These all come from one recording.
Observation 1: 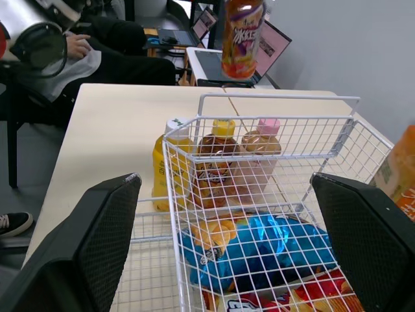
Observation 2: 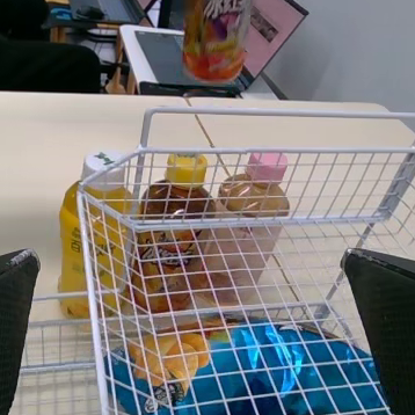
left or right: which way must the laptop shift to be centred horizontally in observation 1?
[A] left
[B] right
[A]
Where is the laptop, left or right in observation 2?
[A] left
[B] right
[B]
